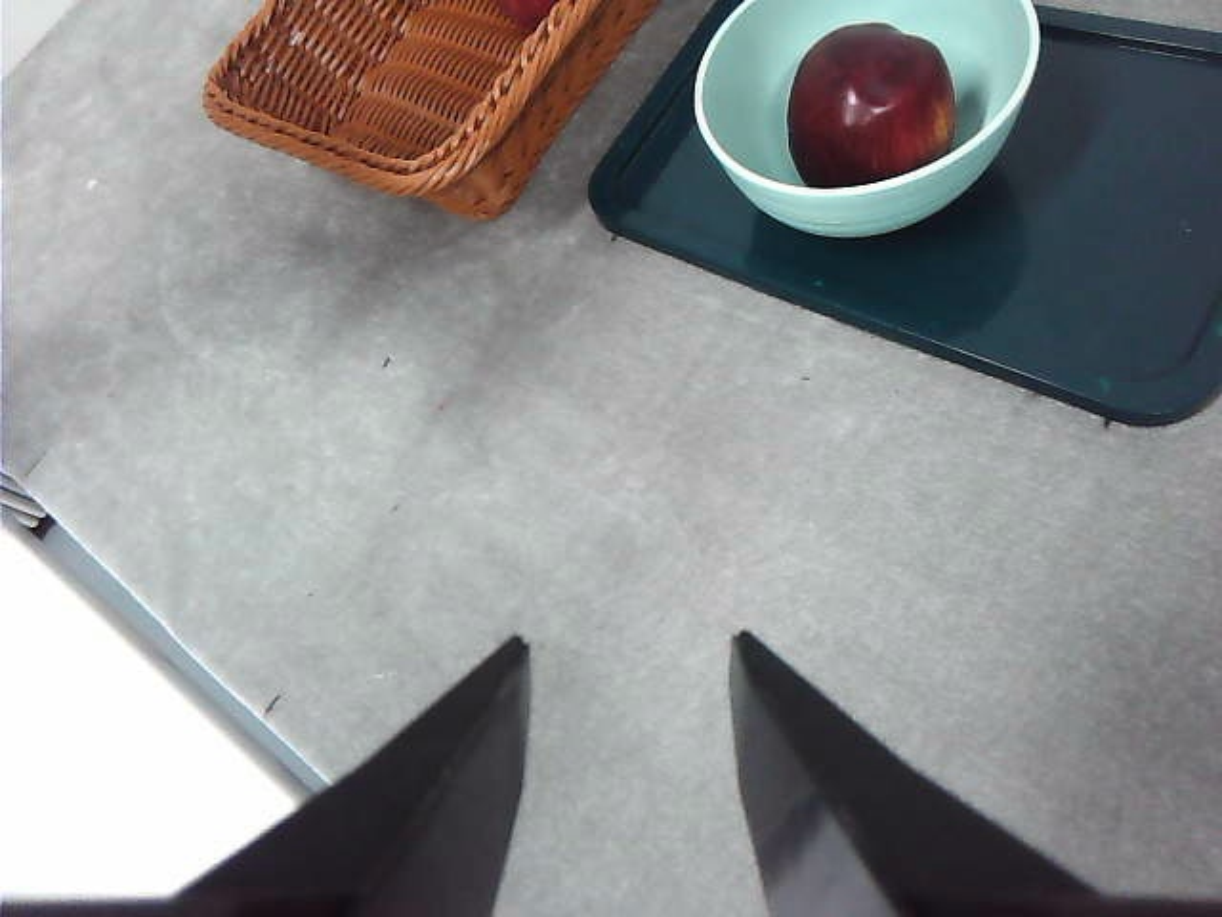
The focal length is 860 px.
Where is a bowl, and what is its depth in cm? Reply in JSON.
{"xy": [762, 146], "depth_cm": 35.7}
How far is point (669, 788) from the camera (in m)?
0.29
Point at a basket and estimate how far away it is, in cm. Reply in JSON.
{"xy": [411, 98], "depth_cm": 46.7}
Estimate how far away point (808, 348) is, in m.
0.34
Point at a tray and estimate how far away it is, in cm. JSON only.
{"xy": [1072, 251], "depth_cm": 31.5}
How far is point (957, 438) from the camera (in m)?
0.30
